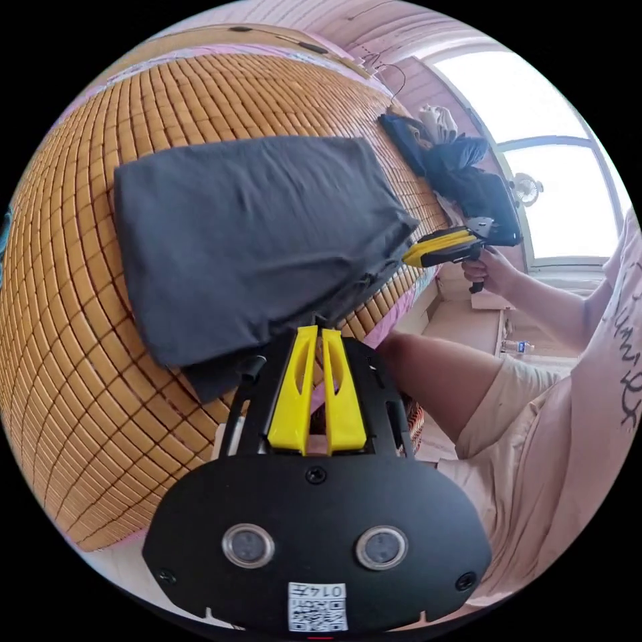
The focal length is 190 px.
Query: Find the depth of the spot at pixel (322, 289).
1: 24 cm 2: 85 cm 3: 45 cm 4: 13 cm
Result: 1
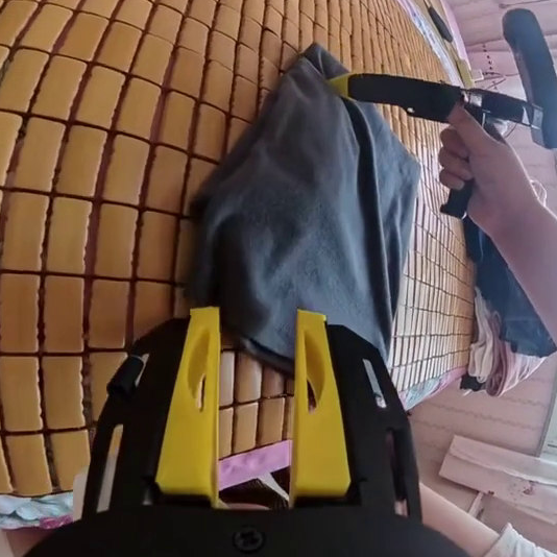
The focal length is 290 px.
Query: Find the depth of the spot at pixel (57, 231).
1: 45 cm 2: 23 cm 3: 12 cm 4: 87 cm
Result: 3
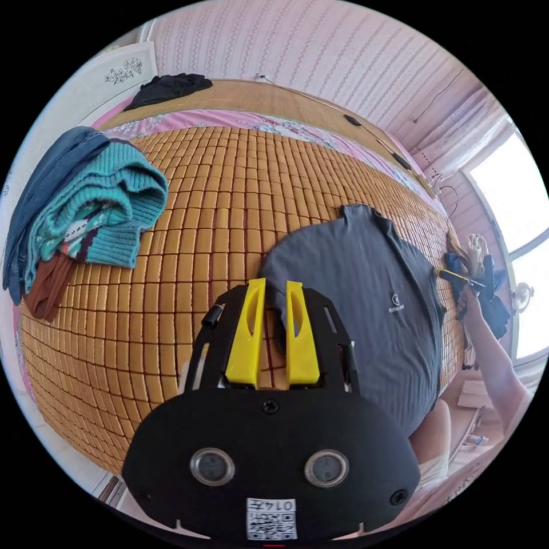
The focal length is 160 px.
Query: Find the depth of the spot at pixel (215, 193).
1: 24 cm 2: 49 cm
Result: 1
